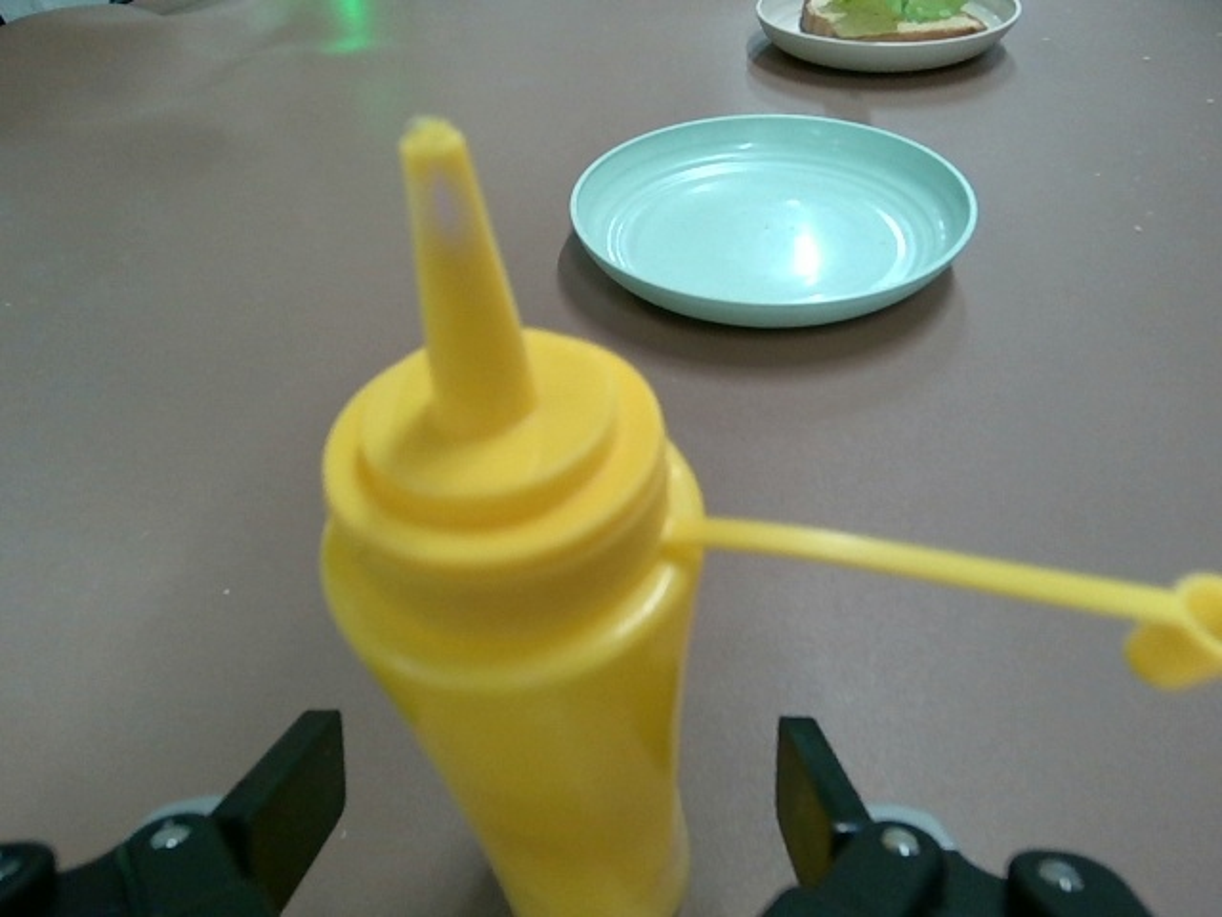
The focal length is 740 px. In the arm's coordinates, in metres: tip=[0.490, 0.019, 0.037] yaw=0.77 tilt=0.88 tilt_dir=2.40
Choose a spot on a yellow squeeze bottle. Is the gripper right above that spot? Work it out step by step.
Yellow squeeze bottle: pixel (506, 482)
Going straight down, the gripper lands at: (566, 730)
Offset right in the picture ≈ 0.009 m (measured in the arm's xy plane; from this camera angle, the point appears left of the landing spot)
Offset up in the picture ≈ -0.024 m (measured in the arm's xy plane; from this camera angle, the point appears above the landing spot)
Picture right, in the arm's axes = (cos(yaw), sin(yaw)) = (cos(0.77), sin(0.77)) = (0.718, 0.696)
Picture up, in the arm's axes = (-sin(yaw), cos(yaw)) = (-0.696, 0.718)
Move = offset right × picture right + offset up × picture up = 0.009 × (0.718, 0.696) + (-0.024) × (-0.696, 0.718) = (0.023, -0.011) m
Target = tip + move = (0.490, 0.019) + (0.023, -0.011) = (0.513, 0.008) m
Distance to move = √(0.023² + (-0.011)²) = 0.025 m
Lined up (within 0.02 m)? 0.025 ≥ 0.02, so no
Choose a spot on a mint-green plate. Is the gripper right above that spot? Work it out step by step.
Mint-green plate: pixel (760, 220)
Going straight down, the gripper lands at: (566, 730)
Offset right in the picture ≈ 0.090 m
Offset up in the picture ≈ 0.291 m
Picture right, in the arm's axes = (cos(yaw), sin(yaw)) = (cos(0.77), sin(0.77)) = (0.718, 0.696)
Picture up, in the arm's axes = (-sin(yaw), cos(yaw)) = (-0.696, 0.718)
Move = offset right × picture right + offset up × picture up = 0.090 × (0.718, 0.696) + 0.291 × (-0.696, 0.718) = (-0.138, 0.272) m
Target = tip + move = (0.490, 0.019) + (-0.138, 0.272) = (0.352, 0.291) m
Distance to move = √((-0.138)² + 0.272²) = 0.305 m
Lined up (within 0.02 m)? 0.305 ≥ 0.02, so no
